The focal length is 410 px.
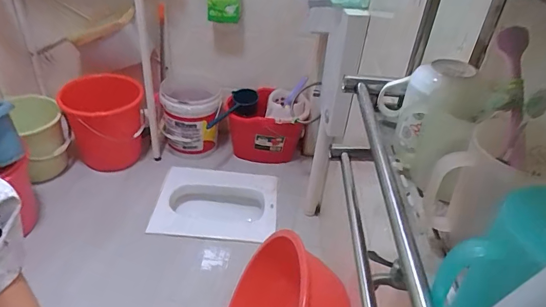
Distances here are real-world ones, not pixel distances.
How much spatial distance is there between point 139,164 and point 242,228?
667 millimetres

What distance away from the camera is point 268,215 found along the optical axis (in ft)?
5.859

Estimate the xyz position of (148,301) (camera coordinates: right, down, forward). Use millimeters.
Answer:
(-569, 675, 1846)

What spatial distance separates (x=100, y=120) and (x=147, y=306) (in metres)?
0.859

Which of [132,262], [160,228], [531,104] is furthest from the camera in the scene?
[132,262]

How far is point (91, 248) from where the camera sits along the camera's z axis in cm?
192.2

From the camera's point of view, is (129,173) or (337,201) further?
(129,173)

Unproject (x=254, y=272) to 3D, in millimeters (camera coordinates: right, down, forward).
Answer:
(-58, 368, 1249)

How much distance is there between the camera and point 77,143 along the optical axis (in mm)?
1819

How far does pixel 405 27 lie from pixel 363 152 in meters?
0.647

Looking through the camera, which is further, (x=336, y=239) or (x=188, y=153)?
(x=188, y=153)

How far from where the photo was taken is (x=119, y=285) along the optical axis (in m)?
1.880

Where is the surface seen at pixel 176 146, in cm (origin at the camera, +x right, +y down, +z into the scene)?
(-47.2, -3.4, 198.7)

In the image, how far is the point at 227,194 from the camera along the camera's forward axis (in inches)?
74.46

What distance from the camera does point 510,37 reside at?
31.7cm

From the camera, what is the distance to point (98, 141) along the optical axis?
5.636 ft

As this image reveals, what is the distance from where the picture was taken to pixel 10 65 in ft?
5.628

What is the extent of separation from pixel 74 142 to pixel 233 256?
88.2cm

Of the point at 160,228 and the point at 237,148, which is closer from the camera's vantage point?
the point at 160,228

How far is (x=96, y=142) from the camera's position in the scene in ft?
5.677

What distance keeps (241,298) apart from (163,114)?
38.97 inches

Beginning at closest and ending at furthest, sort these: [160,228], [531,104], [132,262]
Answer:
[531,104], [160,228], [132,262]

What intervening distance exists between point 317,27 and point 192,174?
89.2 cm
